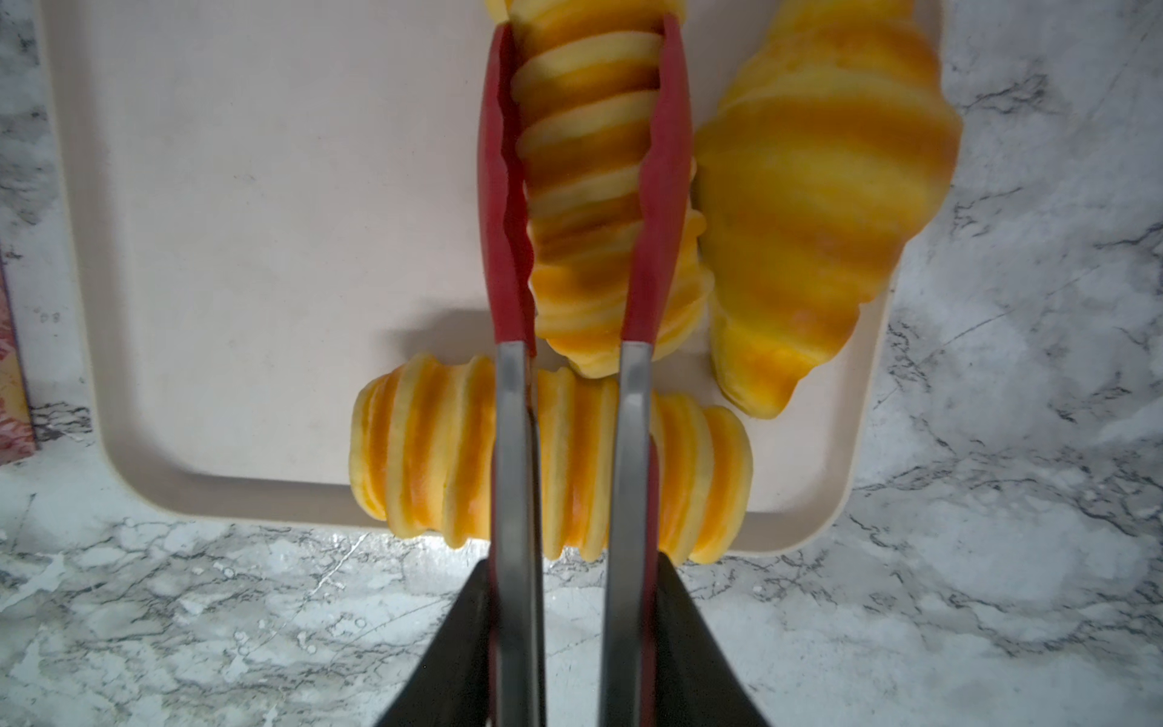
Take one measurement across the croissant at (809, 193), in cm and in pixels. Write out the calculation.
Actual span ≈ 7.1 cm
Edges: (706, 125), (900, 254)
Span in pixels = √((900 − 706)² + (254 − 125)²) = 233 px
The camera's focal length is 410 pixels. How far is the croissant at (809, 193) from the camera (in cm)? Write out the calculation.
Distance from the camera = focal length × actual span ÷ span in pixels = 410 × 7.1 ÷ 233 = 12.5 cm
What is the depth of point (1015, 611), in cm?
20.0
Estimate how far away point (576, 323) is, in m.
0.129
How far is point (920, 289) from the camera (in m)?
0.170
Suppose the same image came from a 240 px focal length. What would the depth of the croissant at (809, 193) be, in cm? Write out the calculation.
Distance from the camera = focal length × actual span ÷ span in pixels = 240 × 7.1 ÷ 233 = 7.3 cm
